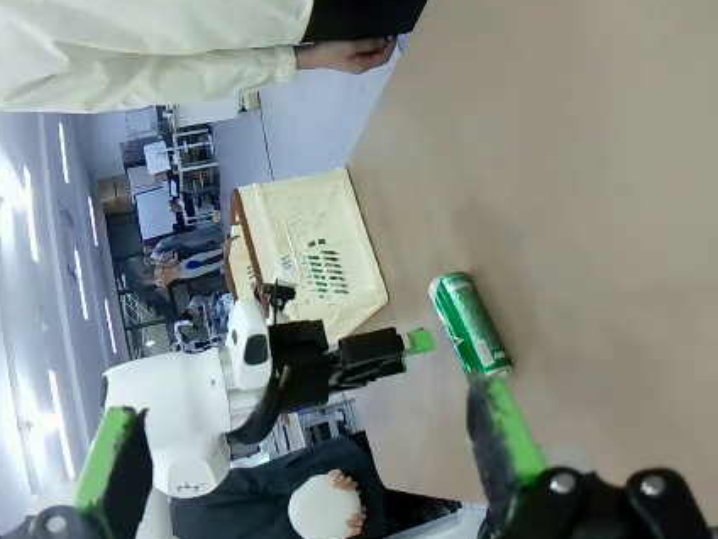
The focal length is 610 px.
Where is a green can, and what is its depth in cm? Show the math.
Pixel: (474, 338)
Edges: (449, 335), (489, 317)
Size in the image = √((489 − 449)² + (335 − 317)²) = 44 px
Actual size ≈ 5.2 cm
Depth = focal length × actual size ÷ size in the image = 610 × 5.2 ÷ 44 = 72.1 cm
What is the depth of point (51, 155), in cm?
483.2
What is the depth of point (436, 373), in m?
0.872
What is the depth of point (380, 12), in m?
0.820
